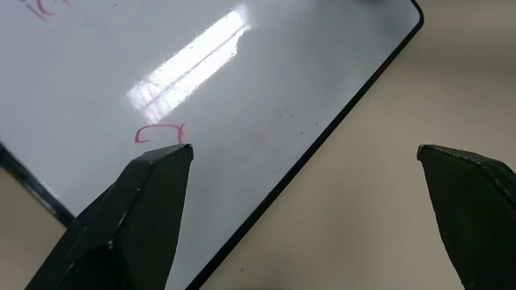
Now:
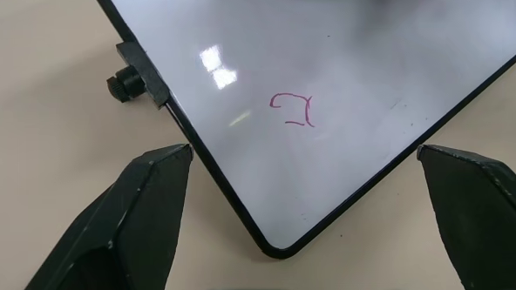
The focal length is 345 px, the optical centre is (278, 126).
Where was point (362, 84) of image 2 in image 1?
[239, 102]
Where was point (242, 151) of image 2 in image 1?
hidden
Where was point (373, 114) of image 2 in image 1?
[257, 130]
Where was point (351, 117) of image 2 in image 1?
[233, 137]
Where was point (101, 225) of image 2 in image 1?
on the gripper
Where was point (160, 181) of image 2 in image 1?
on the gripper
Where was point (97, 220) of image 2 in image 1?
on the gripper
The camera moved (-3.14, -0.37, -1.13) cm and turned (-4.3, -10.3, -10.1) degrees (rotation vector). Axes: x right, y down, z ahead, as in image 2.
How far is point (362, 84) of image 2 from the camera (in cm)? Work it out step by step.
In image 1: (239, 102)
Lens distortion: small
With the camera's turn undone = (239, 102) rotated by (4.3, 10.3, 10.1) degrees = (308, 75)
Parallax in x = 308 − 362 = -54 px
Pixels from centre = 308 − 278 = 30 px
Depth = (focal length × move right − pixels from centre × move ahead) ÷ parallax = (345 × (-3.14) − 30 × (-1.13)) ÷ (-54) = (-1083.3 − (-33.9)) ÷ (-54) = -1049.4 ÷ (-54) = 19.4 cm
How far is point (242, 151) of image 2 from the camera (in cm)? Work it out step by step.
In image 1: hidden, so can't triangulate
Depth by eye ≈ 17.2 cm
